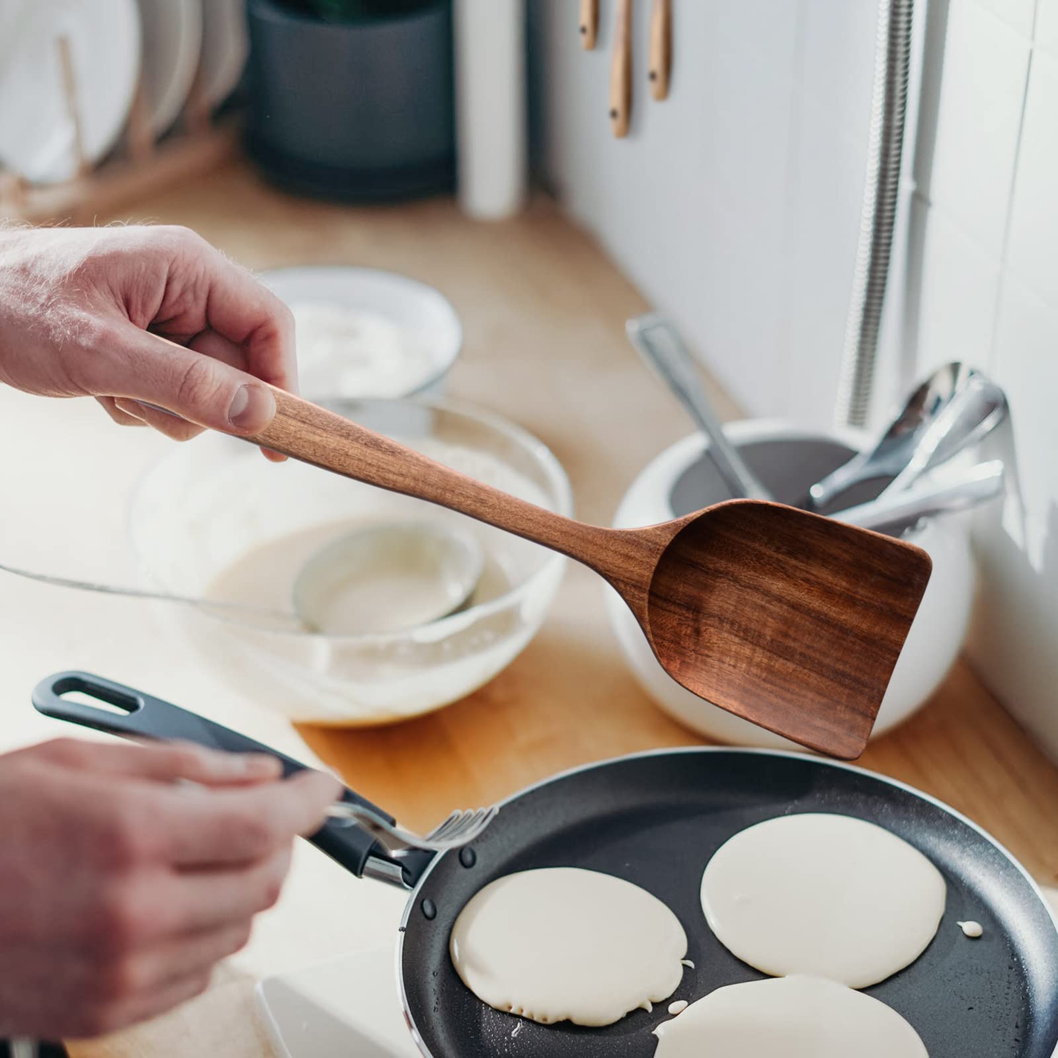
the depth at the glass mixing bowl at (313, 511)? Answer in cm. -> About 111.1 cm from the camera.
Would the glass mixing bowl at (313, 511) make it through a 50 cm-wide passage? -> yes
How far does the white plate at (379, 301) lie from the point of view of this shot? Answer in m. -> It's about 1.300 m away.
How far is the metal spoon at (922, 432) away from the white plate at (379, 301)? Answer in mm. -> About 427 mm, straight-line.
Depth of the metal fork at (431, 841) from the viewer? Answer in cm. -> Depth: 87.9 cm.
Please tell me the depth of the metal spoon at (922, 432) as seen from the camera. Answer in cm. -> Depth: 100.3 cm.
